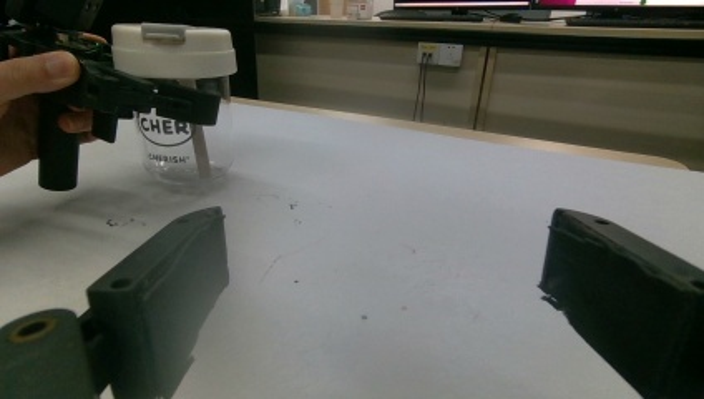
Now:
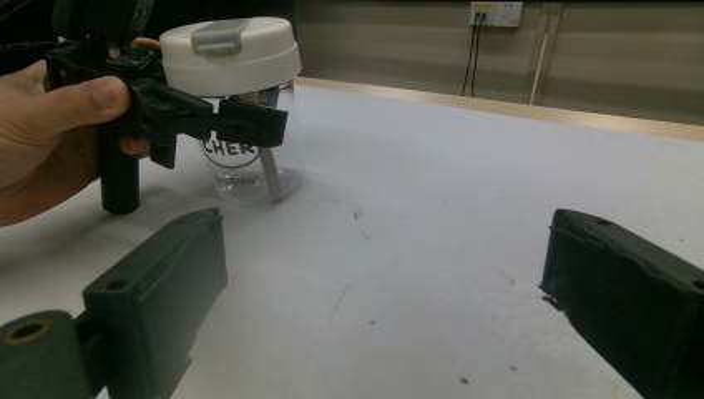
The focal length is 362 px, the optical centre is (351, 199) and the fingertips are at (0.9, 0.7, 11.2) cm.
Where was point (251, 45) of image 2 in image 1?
[194, 40]
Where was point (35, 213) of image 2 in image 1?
out of view
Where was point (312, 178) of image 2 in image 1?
[242, 173]
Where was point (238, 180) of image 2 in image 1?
[170, 158]
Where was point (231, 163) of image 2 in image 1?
[166, 142]
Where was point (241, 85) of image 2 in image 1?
[182, 72]
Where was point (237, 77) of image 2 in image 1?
[179, 64]
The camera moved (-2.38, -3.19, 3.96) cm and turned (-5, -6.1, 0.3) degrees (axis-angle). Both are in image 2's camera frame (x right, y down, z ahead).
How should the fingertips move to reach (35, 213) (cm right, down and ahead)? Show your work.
Match in image 1: out of view, so can't triangulate
Estimated depth ~ 21.2 cm
Right of the camera ~ -18.7 cm
Down from the camera ~ 0.9 cm
From the fingertips = (right, down, depth) - fingertips = (-18.7, 0.9, 21.2) - (0.9, 0.7, 11.2) = (-19.6, 0.2, 10.0) cm
Between the fingers? no
